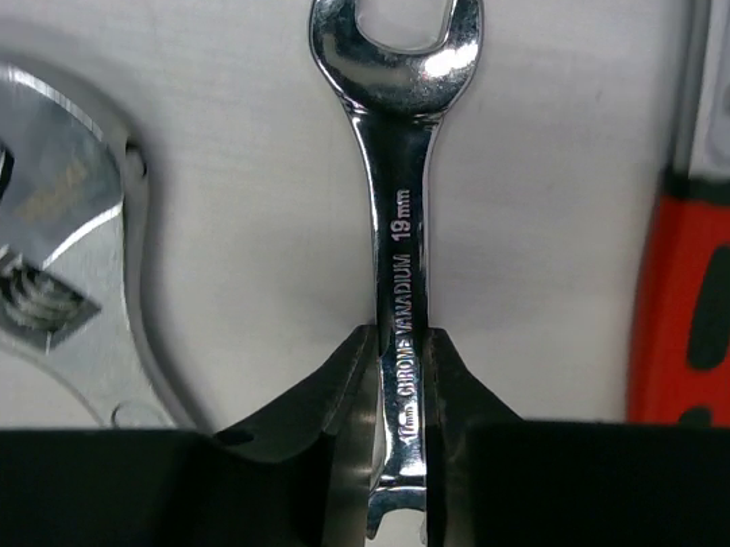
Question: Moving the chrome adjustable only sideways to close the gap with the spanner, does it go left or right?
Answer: right

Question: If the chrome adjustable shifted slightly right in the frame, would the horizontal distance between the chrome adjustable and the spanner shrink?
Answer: yes

